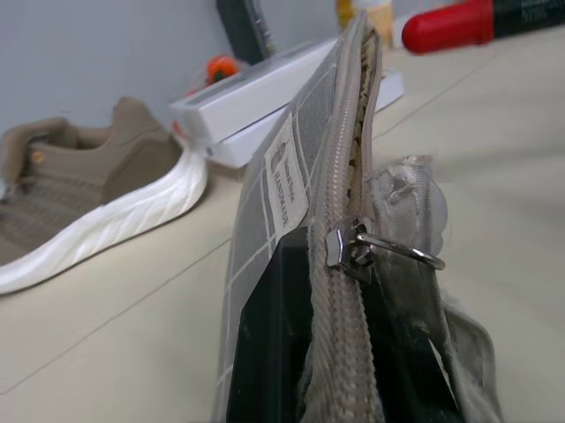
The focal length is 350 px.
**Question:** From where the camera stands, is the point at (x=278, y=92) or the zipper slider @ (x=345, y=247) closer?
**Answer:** The zipper slider @ (x=345, y=247)

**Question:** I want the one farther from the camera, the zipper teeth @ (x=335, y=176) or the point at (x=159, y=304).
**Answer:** The point at (x=159, y=304)

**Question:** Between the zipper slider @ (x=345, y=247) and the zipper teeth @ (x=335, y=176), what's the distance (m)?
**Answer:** Approximately 0.020m

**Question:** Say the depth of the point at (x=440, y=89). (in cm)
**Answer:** Approximately 37.7cm

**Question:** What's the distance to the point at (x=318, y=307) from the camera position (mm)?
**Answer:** Approximately 61mm

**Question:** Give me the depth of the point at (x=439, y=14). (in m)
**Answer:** Approximately 0.138m

